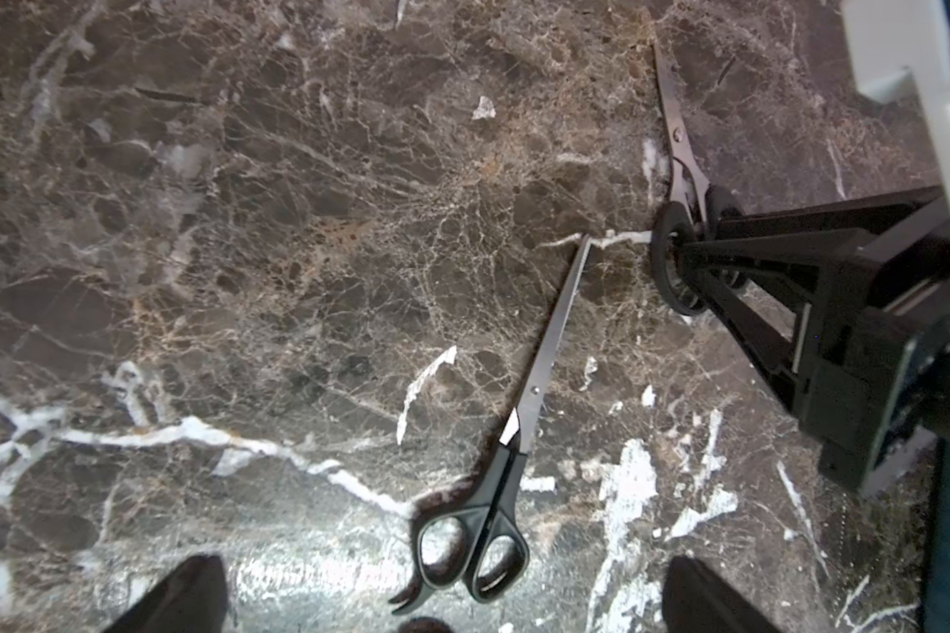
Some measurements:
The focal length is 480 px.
Does the top black-handled scissors located at [483, 513] appear on the right-hand side relative to the gripper? Answer: yes
Work out how far the top black-handled scissors located at [483, 513] is from the camera's viewpoint. Answer: 19 centimeters
